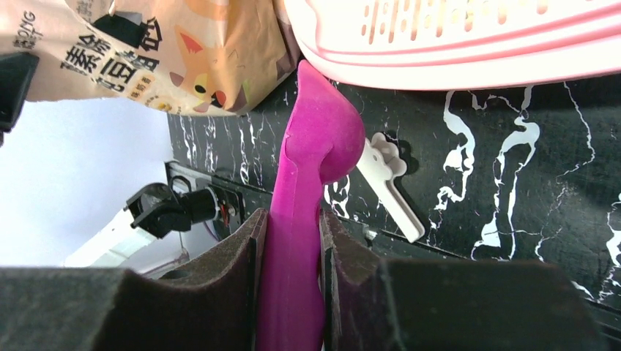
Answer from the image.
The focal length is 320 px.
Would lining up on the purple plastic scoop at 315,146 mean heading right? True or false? True
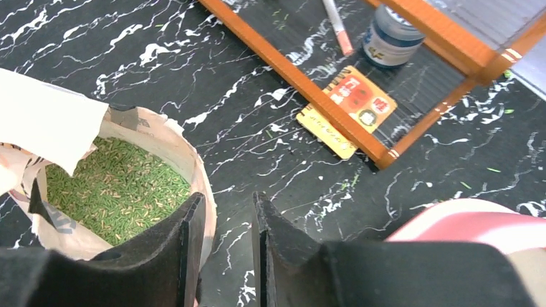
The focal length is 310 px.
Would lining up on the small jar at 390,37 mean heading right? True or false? True
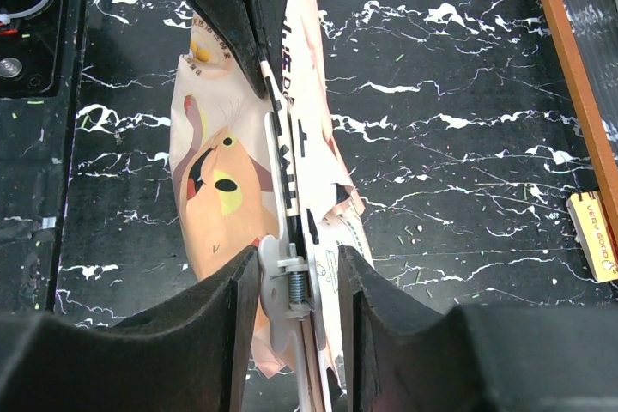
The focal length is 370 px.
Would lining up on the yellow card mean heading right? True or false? True
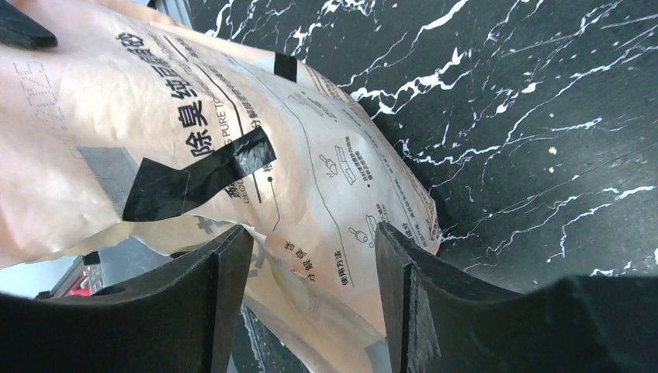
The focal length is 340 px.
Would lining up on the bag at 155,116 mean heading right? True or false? False
